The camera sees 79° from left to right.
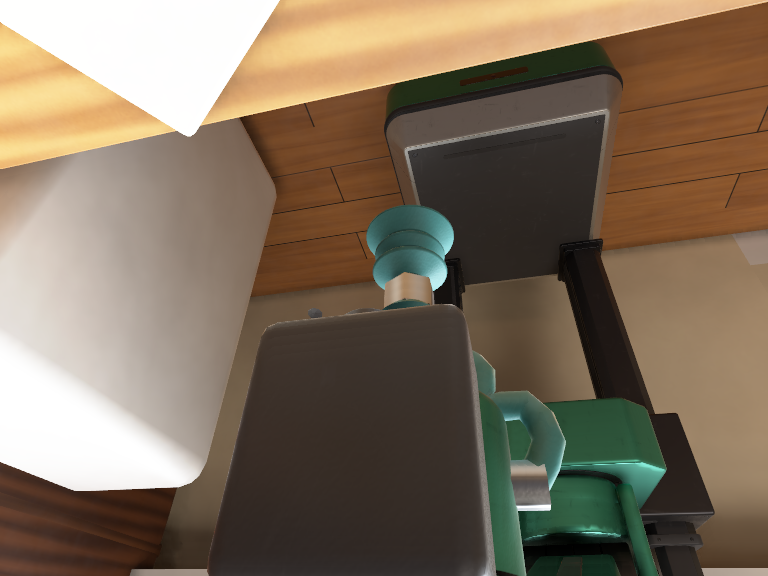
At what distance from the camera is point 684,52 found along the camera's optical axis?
1046 mm

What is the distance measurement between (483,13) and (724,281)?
4.657 ft

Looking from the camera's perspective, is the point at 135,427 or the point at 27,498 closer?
the point at 135,427

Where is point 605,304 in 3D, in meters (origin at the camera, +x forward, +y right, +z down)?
(1.051, 0.496, 0.037)

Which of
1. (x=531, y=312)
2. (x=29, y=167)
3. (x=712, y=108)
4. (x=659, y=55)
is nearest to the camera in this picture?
(x=29, y=167)

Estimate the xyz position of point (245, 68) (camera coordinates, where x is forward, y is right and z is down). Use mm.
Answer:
(350, -103, -164)

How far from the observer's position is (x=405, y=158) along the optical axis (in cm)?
99.2

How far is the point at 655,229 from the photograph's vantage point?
4.803 feet

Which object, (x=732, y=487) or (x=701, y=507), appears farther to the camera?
(x=732, y=487)

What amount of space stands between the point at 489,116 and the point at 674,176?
0.701 meters

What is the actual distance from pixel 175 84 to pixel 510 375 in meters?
1.213

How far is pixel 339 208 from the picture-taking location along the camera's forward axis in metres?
1.438

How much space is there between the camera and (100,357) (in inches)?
25.98

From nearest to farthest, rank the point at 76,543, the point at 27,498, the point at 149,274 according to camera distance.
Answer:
the point at 149,274
the point at 27,498
the point at 76,543

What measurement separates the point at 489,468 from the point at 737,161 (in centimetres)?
155.0

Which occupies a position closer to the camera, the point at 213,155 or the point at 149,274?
the point at 149,274

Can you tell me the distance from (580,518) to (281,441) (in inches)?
25.82

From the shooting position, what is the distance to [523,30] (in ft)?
1.061

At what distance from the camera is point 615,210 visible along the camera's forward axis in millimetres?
1409

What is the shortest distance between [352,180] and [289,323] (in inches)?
52.03

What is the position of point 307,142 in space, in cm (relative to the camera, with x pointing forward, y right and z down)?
(125.8, -20.5, -39.0)

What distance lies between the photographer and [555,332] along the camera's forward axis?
1404 millimetres

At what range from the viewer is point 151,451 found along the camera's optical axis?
0.750 metres
